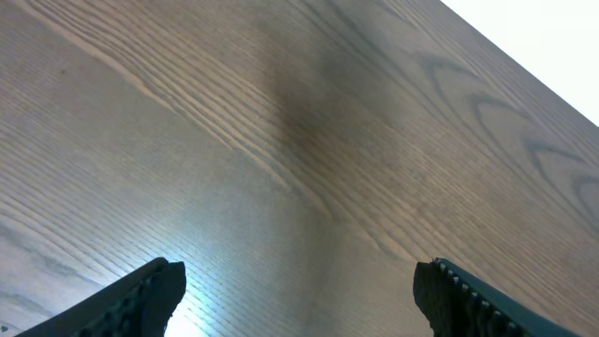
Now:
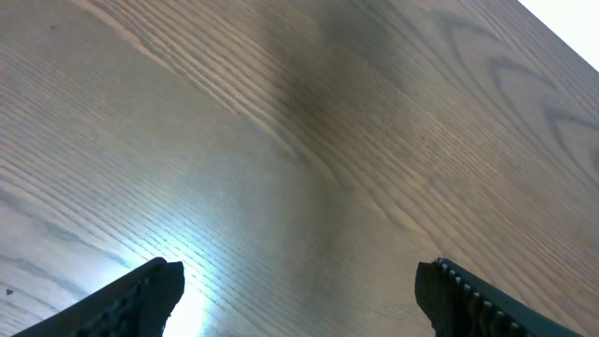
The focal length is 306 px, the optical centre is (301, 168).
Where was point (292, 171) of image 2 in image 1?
[286, 204]
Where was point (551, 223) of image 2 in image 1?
[539, 250]
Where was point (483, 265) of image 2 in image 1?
hidden
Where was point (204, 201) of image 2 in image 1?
[201, 234]
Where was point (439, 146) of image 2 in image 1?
[426, 177]
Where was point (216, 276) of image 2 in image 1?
[212, 309]
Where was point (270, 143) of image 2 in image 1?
[264, 177]
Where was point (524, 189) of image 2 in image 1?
[510, 217]
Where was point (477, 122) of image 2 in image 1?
[462, 153]
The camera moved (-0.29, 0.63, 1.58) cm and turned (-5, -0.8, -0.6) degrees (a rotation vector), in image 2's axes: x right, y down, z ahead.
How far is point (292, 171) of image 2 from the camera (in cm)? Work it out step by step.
Match in image 1: (286, 204)
Lens distortion: small
Without the rotation = (286, 204) rotated by (5, 0.8, 0.6) degrees = (290, 177)
Parallax in y = 177 - 171 = 6 px, too small to triangulate
Depth by eye ~ 34.3 cm
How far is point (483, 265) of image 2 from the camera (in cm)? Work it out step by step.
Match in image 1: hidden, so can't triangulate
Depth by eye ~ 38.7 cm
